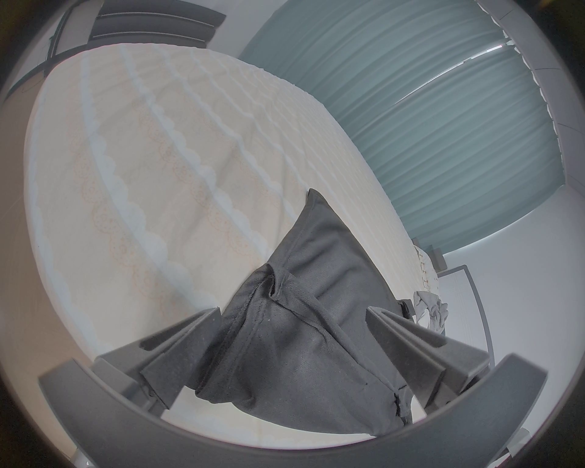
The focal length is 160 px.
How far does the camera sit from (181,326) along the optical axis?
0.062 m

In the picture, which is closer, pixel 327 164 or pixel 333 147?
pixel 327 164

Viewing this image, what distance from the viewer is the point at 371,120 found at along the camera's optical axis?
1.175 m

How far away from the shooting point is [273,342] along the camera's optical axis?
118 millimetres

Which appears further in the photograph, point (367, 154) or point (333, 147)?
point (367, 154)

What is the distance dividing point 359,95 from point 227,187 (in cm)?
168.8

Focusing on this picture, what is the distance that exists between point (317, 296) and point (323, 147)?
433 mm

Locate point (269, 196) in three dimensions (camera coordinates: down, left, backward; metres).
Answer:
(-0.048, 0.027, -0.194)

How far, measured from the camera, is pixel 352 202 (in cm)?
40.8

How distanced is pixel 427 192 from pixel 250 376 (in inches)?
74.95

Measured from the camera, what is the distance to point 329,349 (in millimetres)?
145

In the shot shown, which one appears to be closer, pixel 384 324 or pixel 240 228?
pixel 384 324

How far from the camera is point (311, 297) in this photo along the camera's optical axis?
0.154 meters

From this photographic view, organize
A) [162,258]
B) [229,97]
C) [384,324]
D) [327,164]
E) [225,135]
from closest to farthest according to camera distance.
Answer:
[384,324], [162,258], [225,135], [229,97], [327,164]

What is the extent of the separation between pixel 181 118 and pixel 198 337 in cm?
22.4

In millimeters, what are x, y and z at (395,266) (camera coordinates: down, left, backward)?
(114, -370, -499)

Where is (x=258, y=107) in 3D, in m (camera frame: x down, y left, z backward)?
(-0.268, 0.070, -0.276)

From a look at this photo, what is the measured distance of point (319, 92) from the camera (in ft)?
3.981

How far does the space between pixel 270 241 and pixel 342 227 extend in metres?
0.154

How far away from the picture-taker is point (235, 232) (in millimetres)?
145

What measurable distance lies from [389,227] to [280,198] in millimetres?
653

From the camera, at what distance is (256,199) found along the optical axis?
0.178 m

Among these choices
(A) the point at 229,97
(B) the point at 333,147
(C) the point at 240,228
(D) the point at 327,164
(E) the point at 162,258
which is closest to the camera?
(E) the point at 162,258
